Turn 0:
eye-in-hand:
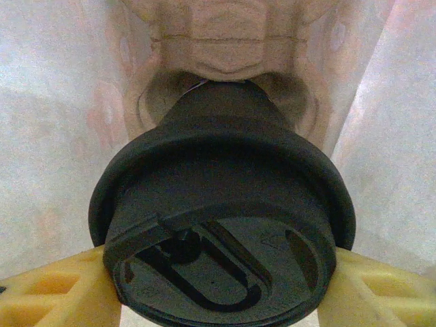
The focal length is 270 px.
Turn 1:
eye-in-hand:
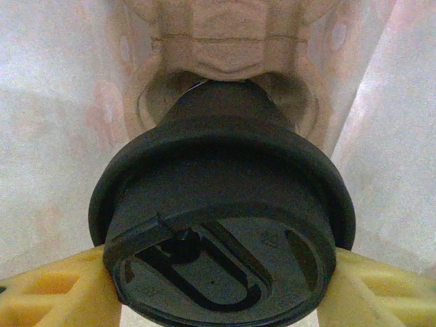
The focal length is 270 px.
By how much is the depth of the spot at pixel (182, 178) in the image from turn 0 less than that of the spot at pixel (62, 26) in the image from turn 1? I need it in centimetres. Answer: 8.5 cm
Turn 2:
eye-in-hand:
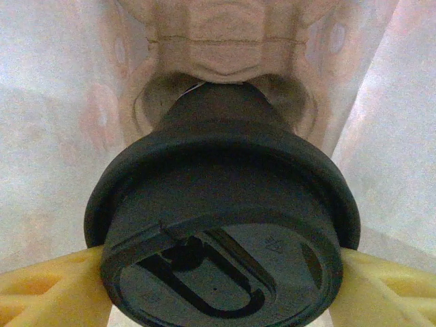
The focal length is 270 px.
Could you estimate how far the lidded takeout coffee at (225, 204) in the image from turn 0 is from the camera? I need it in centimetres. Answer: 6.2 cm
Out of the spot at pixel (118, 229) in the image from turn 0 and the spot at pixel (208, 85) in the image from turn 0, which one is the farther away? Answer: The spot at pixel (208, 85) in the image from turn 0
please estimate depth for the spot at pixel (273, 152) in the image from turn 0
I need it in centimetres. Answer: 7.4 cm
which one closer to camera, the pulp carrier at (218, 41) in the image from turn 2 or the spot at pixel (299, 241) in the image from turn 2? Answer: The spot at pixel (299, 241) in the image from turn 2
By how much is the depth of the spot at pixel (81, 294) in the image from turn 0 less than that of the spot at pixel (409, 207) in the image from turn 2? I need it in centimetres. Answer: 14.0 cm
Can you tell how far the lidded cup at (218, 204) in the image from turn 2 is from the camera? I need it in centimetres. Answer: 6.2 cm
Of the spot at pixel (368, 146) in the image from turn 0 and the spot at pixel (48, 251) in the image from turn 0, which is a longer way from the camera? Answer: The spot at pixel (48, 251) in the image from turn 0
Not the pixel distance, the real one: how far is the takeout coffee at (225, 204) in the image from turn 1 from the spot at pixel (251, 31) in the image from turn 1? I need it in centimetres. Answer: 8.8 cm
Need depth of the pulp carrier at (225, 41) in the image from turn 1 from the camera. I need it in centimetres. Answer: 11.9 cm
